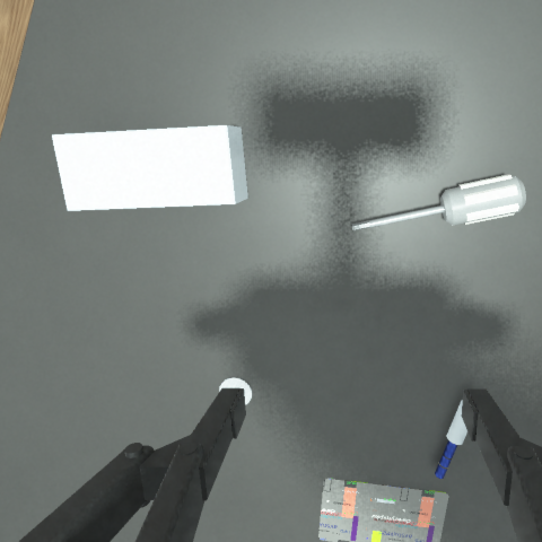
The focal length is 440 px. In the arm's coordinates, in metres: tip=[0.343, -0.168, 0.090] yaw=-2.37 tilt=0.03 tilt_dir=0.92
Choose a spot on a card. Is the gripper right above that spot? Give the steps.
Card: pixel (379, 513)
Going straight down, the gripper lands at: (357, 294)
Offset right in the image ≈ 0.015 m
Offset up in the image ≈ -0.161 m
Image right, in the arm's axes = (cos(yaw), sin(yaw)) = (cos(-2.37), sin(-2.37)) = (-0.717, -0.697)
Image up, in the arm's axes = (-sin(yaw), cos(yaw)) = (0.697, -0.717)
Move = offset right · image right + offset up · image up = 0.015 · (-0.717, -0.697) + (-0.161) · (0.697, -0.717) = (-0.123, 0.105) m
Goal = tip + move = (0.343, -0.168) + (-0.123, 0.105) = (0.220, -0.063) m
Length of the move = √((-0.123)² + 0.105²) = 0.162 m
Lined up (within 0.02 m)? 0.162 ≥ 0.02, so no
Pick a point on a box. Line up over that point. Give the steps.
Box: pixel (151, 167)
Going straight down, the gripper lands at: (357, 294)
Offset right in the image ≈ -0.105 m
Offset up in the image ≈ 0.078 m
Image right, in the arm's axes = (cos(yaw), sin(yaw)) = (cos(-2.37), sin(-2.37)) = (-0.717, -0.697)
Image up, in the arm's axes = (-sin(yaw), cos(yaw)) = (0.697, -0.717)
Move = offset right · image right + offset up · image up = -0.105 · (-0.717, -0.697) + 0.078 · (0.697, -0.717) = (0.130, 0.017) m
Goal = tip + move = (0.343, -0.168) + (0.130, 0.017) = (0.473, -0.151) m
Length of the move = √(0.130² + 0.017²) = 0.131 m
Already lined up (within 0.02 m)? 0.131 ≥ 0.02, so no
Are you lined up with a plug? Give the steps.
Plug: pixel (453, 442)
Going straight down, the gripper lands at: (357, 294)
Offset right in the image ≈ 0.060 m
Offset up in the image ≈ -0.095 m
Image right, in the arm's axes = (cos(yaw), sin(yaw)) = (cos(-2.37), sin(-2.37)) = (-0.717, -0.697)
Image up, in the arm's axes = (-sin(yaw), cos(yaw)) = (0.697, -0.717)
Move = offset right · image right + offset up · image up = 0.060 · (-0.717, -0.697) + (-0.095) · (0.697, -0.717) = (-0.109, 0.026) m
Goal = tip + move = (0.343, -0.168) + (-0.109, 0.026) = (0.234, -0.142) m
Length of the move = √((-0.109)² + 0.026²) = 0.112 m
Lined up (within 0.02 m)? 0.112 ≥ 0.02, so no
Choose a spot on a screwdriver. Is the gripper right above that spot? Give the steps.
Screwdriver: pixel (468, 203)
Going straight down, the gripper lands at: (357, 294)
Offset right in the image ≈ 0.058 m
Offset up in the image ≈ 0.057 m
Image right, in the arm's axes = (cos(yaw), sin(yaw)) = (cos(-2.37), sin(-2.37)) = (-0.717, -0.697)
Image up, in the arm's axes = (-sin(yaw), cos(yaw)) = (0.697, -0.717)
Move = offset right · image right + offset up · image up = 0.058 · (-0.717, -0.697) + 0.057 · (0.697, -0.717) = (-0.002, -0.081) m
Goal = tip + move = (0.343, -0.168) + (-0.002, -0.081) = (0.341, -0.249) m
Length of the move = √((-0.002)² + (-0.081)²) = 0.081 m
Lined up (within 0.02 m)? 0.081 ≥ 0.02, so no
